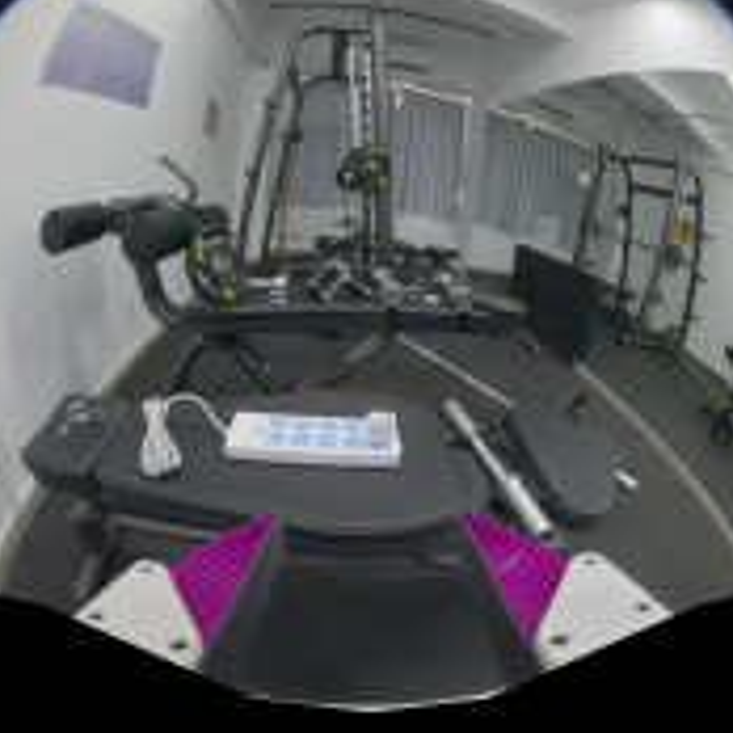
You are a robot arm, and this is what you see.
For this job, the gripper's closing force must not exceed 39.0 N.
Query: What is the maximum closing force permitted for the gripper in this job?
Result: 39.0 N
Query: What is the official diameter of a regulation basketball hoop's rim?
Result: 18 inches (about 45.7 cm)
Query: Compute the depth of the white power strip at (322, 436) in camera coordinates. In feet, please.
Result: ~2.1 feet
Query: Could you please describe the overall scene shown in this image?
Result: The photograph shows a gym with white walls, grey curtains and a large mirror, containing benches, racks and weights. In the foreground, a white power strip with a bundled white cable rests on a black padded bench. Two gripper fingers with purple ridged surfaces extend from the lower edge of the view.
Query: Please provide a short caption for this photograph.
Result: Power strip on a gym bench
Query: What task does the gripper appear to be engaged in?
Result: The gripper appears to be about to handle the white power strip or the plug attached to it.
